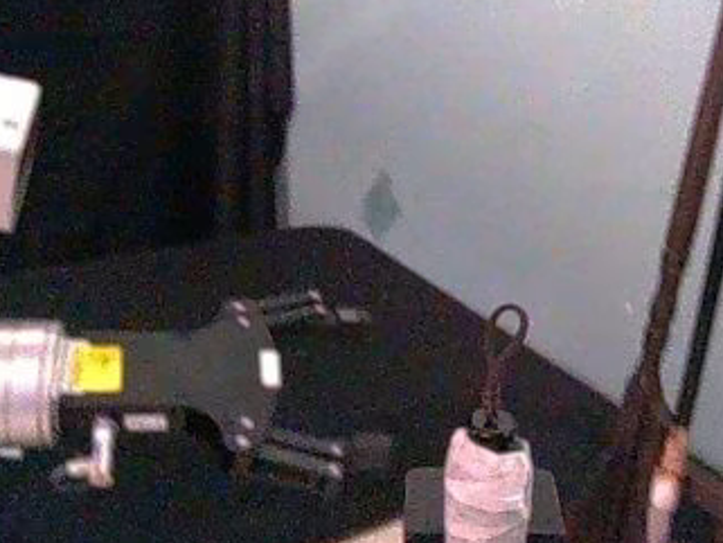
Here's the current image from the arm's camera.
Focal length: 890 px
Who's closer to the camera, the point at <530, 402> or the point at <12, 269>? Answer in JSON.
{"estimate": "point at <530, 402>"}
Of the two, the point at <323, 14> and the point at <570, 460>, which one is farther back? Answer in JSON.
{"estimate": "point at <323, 14>"}
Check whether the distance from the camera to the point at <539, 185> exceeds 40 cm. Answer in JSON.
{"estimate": true}
